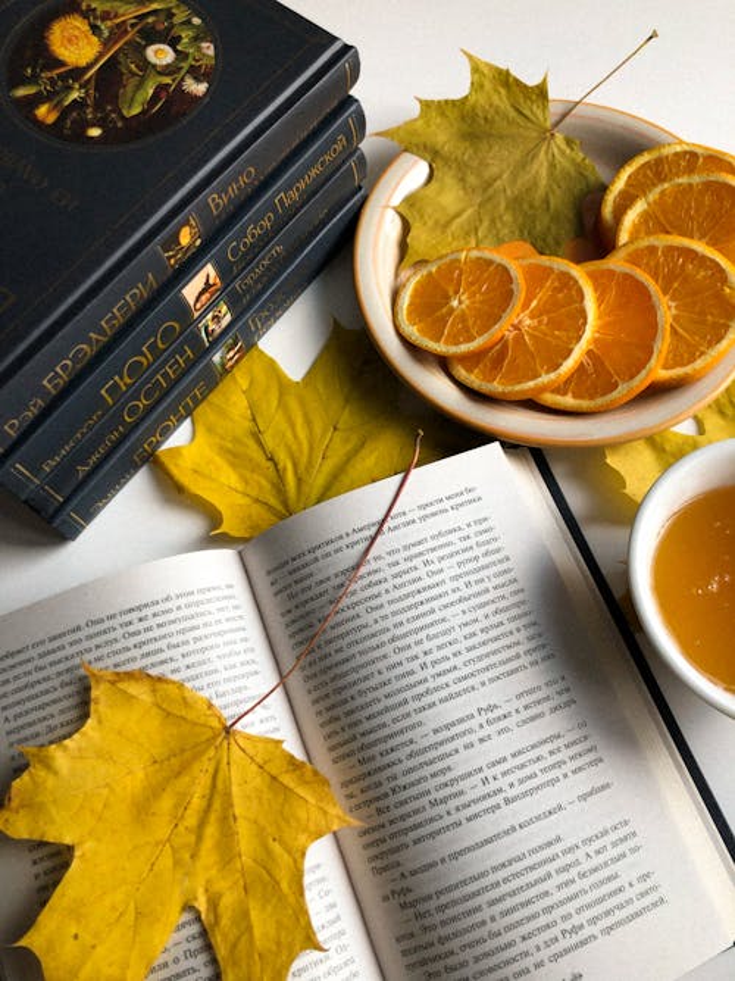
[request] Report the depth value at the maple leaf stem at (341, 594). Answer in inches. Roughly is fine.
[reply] 23 inches.
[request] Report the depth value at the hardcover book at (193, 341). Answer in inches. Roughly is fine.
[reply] 24 inches.
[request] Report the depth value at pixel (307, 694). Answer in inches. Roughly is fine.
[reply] 23 inches.
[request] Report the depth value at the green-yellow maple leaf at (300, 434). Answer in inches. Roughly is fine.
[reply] 25 inches.
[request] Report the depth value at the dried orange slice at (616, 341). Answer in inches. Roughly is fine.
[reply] 24 inches.
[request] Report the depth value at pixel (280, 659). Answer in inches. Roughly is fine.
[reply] 24 inches.
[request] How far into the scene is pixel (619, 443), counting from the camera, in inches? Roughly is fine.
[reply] 24 inches.
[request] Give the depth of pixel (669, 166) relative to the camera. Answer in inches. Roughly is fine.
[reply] 25 inches.
